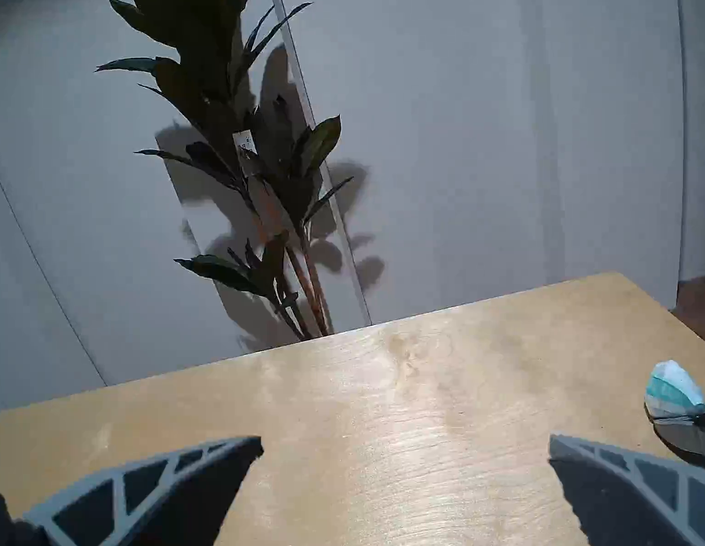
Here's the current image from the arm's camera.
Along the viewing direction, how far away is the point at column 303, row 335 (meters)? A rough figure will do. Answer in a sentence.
By my estimate, the point at column 303, row 335 is 1.6m from the camera.
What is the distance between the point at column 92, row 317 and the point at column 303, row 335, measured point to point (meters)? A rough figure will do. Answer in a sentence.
The point at column 92, row 317 and the point at column 303, row 335 are 1.0m apart.
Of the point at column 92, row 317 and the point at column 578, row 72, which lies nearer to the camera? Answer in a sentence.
For the point at column 92, row 317 versus the point at column 578, row 72, closer to the camera is the point at column 578, row 72.
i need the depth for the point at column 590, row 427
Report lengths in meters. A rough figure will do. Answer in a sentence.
In camera coordinates, the point at column 590, row 427 has a depth of 0.4m.
